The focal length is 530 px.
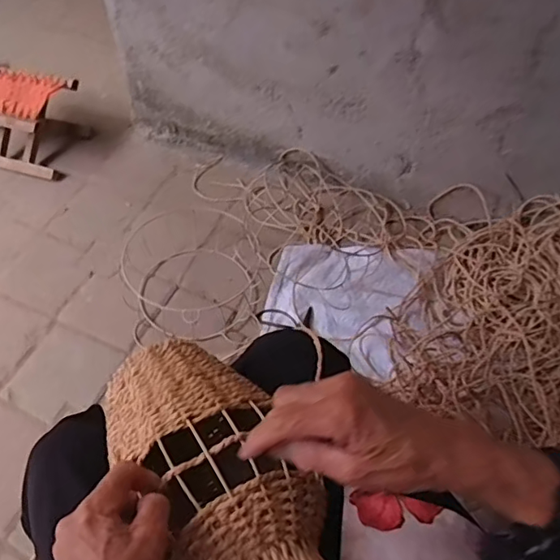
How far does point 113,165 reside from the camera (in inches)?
57.89

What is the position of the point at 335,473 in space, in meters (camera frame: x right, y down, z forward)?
(0.034, 0.126, 0.348)

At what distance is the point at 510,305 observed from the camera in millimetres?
1167

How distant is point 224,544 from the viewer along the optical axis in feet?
1.20

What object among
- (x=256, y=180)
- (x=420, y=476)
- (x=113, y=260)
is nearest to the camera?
(x=420, y=476)

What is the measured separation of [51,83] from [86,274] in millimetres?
573

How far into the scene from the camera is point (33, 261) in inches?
49.24

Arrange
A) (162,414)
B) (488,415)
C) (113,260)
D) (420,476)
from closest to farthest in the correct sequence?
(420,476) → (162,414) → (488,415) → (113,260)

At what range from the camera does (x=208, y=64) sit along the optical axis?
4.166 ft

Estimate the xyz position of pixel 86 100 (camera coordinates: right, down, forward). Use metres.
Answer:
(-0.623, -0.571, 1.651)

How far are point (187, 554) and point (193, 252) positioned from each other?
950 mm

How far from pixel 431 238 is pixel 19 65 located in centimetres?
149.6

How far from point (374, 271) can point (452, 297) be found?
17.1cm

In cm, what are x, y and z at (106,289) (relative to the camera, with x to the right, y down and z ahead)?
(-40.5, 2.3, 118.7)

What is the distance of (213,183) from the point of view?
145.2 cm

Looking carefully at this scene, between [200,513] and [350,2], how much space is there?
999 millimetres

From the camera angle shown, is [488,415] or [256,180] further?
[256,180]

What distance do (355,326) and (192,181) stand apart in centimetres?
62.2

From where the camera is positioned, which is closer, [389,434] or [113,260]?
[389,434]

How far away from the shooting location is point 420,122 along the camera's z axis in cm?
121.2

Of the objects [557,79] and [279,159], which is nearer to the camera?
[557,79]

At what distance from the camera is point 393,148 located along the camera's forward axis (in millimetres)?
1291

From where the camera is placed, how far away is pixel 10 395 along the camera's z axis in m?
1.01
